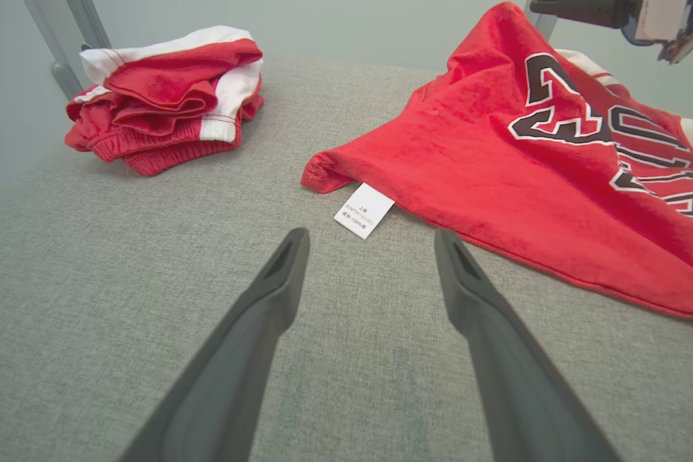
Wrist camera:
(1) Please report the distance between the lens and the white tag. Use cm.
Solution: The depth is 20.2 cm.
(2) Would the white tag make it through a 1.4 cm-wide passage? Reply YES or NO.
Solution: NO
